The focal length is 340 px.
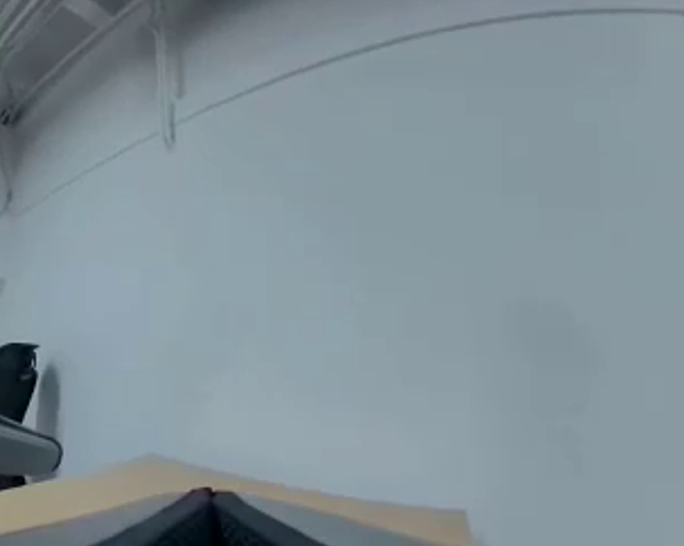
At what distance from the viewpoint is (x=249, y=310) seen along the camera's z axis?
3.335 feet

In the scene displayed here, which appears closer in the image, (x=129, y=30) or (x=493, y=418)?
(x=493, y=418)

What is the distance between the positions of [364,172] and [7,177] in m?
2.560

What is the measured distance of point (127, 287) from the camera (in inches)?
46.46

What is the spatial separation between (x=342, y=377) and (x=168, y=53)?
1.639 metres

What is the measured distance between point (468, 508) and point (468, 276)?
1.822 ft

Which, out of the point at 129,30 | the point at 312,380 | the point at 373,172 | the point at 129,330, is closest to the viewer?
the point at 312,380

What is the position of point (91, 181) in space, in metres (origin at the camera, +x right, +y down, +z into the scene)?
(-1.213, -0.524, 1.412)

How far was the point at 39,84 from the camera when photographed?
159.3cm

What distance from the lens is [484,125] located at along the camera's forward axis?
3.183 ft

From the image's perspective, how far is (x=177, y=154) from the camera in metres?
1.258

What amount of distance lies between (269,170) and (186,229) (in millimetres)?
370

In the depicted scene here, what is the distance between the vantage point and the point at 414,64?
1.065 metres

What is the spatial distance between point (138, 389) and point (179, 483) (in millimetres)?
509

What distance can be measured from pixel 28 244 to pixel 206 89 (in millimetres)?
1468

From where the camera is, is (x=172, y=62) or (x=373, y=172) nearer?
(x=373, y=172)

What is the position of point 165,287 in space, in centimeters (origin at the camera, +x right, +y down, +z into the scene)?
(-62.8, 4.0, 112.5)

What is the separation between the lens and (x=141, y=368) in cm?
107.9

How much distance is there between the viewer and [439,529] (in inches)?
24.33

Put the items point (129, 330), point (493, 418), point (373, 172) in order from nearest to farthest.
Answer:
point (493, 418), point (373, 172), point (129, 330)

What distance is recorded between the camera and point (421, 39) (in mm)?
1080

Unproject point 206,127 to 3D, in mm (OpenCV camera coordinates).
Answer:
(-489, -589, 1242)

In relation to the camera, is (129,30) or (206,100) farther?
(129,30)
